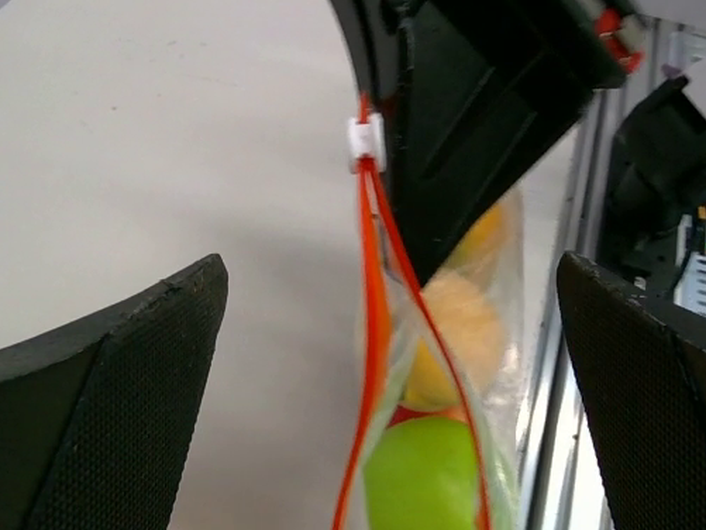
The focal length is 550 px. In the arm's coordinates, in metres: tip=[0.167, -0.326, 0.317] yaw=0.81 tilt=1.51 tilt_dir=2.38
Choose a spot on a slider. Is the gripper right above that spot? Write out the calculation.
Slider: at (368, 145)
Spot straight below the gripper: (388, 313)
Offset right in the image ~ -0.006 m
Offset up in the image ~ 0.028 m
Image right, in the arm's axes = (cos(yaw), sin(yaw)) = (cos(0.81), sin(0.81)) = (0.689, 0.724)
Image up, in the arm's axes = (-sin(yaw), cos(yaw)) = (-0.724, 0.689)
Move = offset right * image right + offset up * image up = -0.006 * (0.689, 0.724) + 0.028 * (-0.724, 0.689) = (-0.024, 0.015) m
Goal = tip + move = (0.167, -0.326) + (-0.024, 0.015) = (0.143, -0.311) m
Distance to move = sqrt((-0.024)**2 + 0.015**2) = 0.028 m
Lined up (within 0.02 m)? 0.028 >= 0.02, so no
